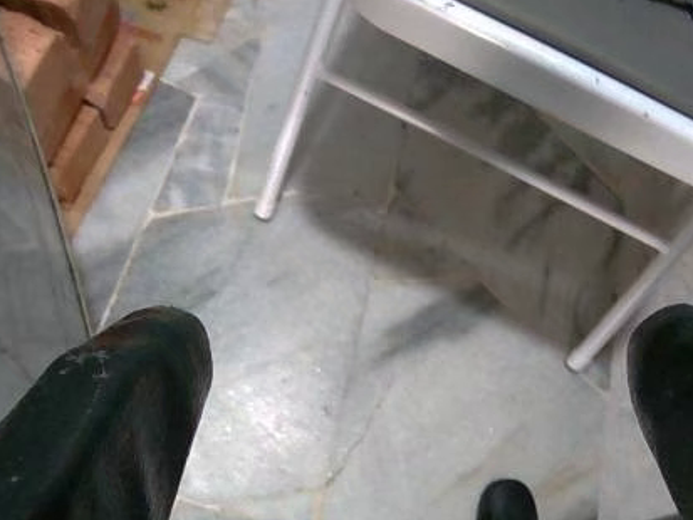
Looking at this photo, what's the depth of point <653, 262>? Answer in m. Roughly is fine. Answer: 0.67 m from the camera.
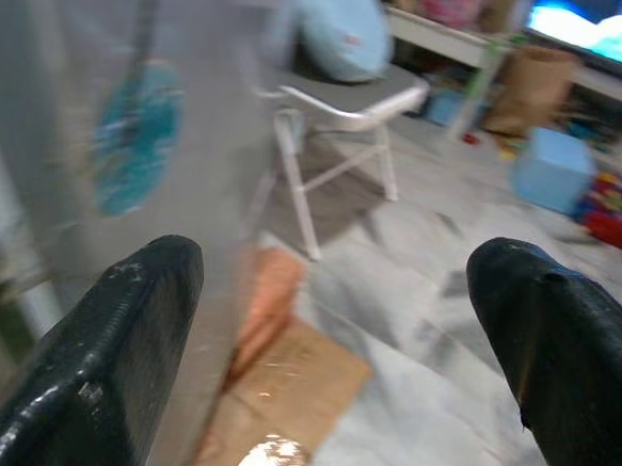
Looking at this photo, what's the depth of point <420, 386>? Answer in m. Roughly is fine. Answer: 0.95 m from the camera.
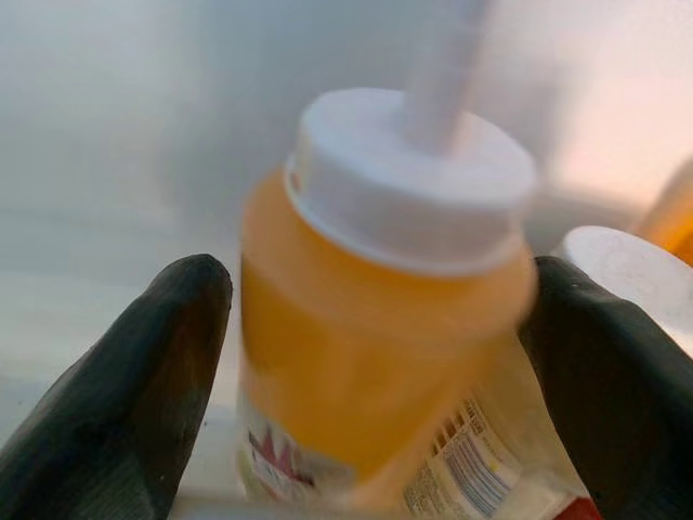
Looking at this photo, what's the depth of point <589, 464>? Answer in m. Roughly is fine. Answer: 0.07 m from the camera.
